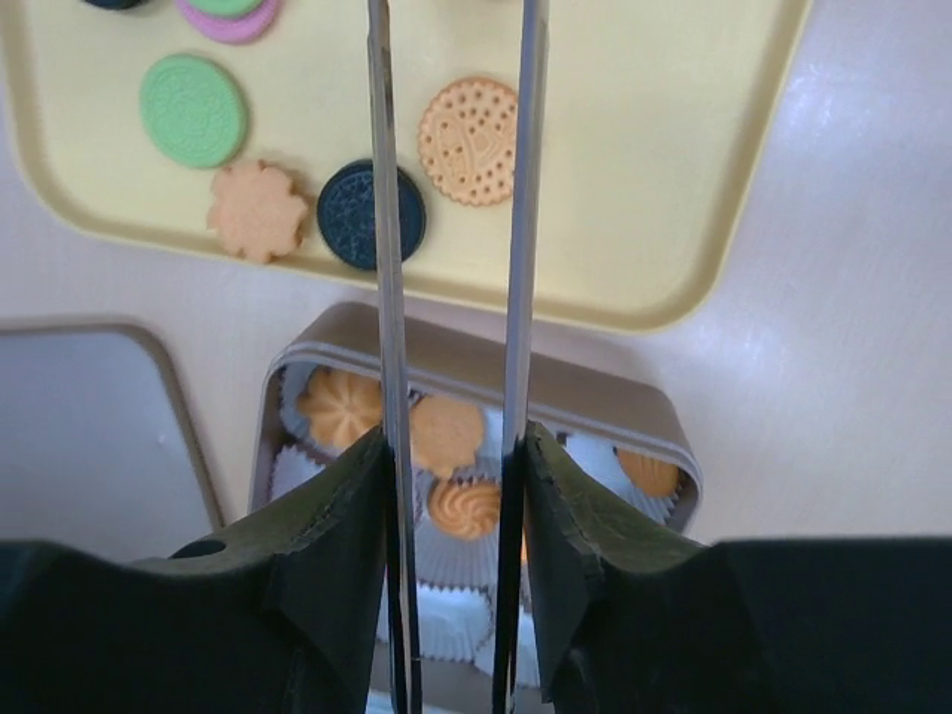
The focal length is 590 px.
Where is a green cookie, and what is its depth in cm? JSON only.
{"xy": [194, 107], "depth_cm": 24.2}
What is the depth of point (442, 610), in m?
0.325
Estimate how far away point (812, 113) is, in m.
0.229
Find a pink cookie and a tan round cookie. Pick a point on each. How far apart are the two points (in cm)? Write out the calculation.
Pink cookie: pixel (232, 30), depth ≈ 22.8 cm
Tan round cookie: pixel (467, 125), depth ≈ 23.2 cm
Difference across the image ≈ 9.9 cm
Depth difference = 23.2 − 22.8 = 0.4 cm
Total distance = √(difference across the image² + depth difference²) = √(9.9² + 0.4²) = 9.9 cm
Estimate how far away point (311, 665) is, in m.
0.073
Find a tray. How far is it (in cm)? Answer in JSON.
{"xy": [665, 88], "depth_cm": 22.9}
